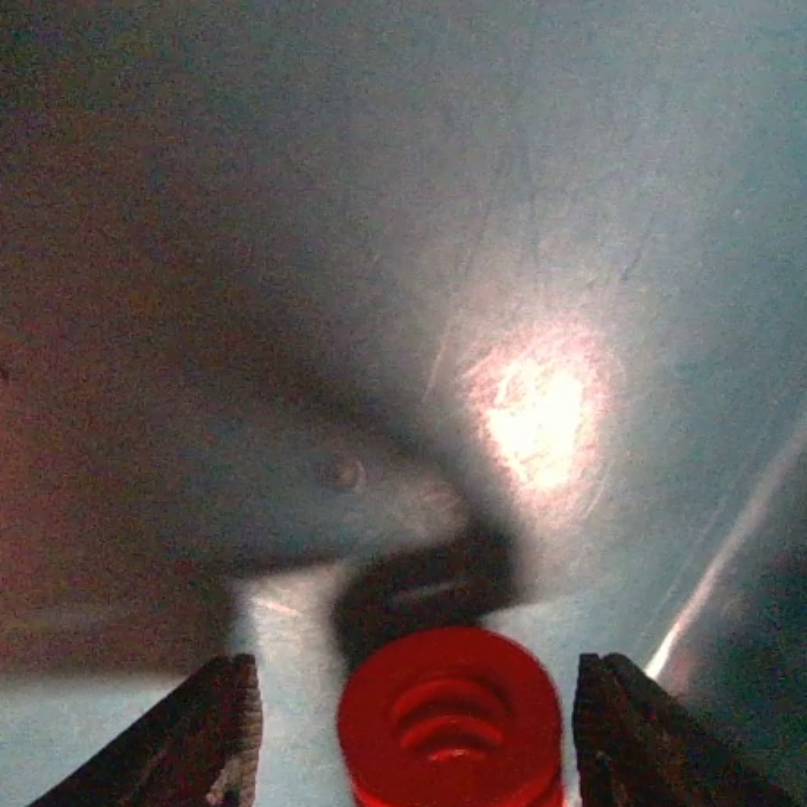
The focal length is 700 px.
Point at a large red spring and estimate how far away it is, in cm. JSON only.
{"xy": [452, 741], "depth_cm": 9.0}
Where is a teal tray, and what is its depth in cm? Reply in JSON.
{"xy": [577, 216], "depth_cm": 8.2}
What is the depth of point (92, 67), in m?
0.065
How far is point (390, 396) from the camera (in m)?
0.086
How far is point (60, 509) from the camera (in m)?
0.083
